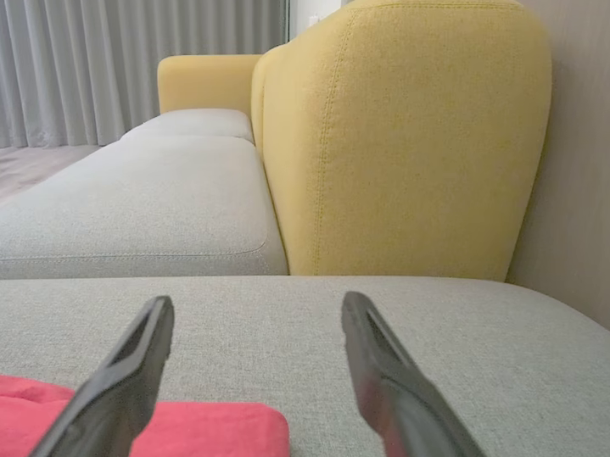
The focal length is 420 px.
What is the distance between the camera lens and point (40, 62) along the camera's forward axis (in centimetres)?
331.2

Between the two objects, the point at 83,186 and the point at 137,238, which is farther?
the point at 83,186

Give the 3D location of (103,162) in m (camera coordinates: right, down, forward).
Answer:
(-0.515, -0.172, 1.040)

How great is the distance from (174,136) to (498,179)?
116.2 cm

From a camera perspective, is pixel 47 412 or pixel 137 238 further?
pixel 137 238

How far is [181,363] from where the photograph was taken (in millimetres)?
288

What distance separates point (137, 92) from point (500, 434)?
384.3 centimetres

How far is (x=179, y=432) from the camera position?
200 millimetres

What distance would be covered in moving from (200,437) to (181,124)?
76.44 inches

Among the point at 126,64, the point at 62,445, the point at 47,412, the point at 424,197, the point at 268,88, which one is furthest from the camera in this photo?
the point at 126,64

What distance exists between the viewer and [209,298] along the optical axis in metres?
0.393

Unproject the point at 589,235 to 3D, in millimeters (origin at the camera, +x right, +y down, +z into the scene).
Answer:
(333, 10, 533)

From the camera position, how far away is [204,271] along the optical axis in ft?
1.983

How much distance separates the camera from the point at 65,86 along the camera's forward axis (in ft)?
11.201

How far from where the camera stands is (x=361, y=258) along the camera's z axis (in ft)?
1.922

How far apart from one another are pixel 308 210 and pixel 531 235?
314 millimetres

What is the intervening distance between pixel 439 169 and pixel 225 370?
389 mm

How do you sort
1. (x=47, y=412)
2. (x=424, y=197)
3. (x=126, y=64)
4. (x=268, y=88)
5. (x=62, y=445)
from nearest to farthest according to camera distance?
(x=62, y=445)
(x=47, y=412)
(x=424, y=197)
(x=268, y=88)
(x=126, y=64)

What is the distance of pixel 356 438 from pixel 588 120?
49.2cm

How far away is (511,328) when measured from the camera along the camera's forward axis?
38.7 cm

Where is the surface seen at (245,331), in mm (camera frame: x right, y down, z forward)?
(-49, 85, 337)

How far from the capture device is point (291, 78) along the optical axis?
0.771 metres

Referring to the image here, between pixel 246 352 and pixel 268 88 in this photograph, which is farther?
pixel 268 88
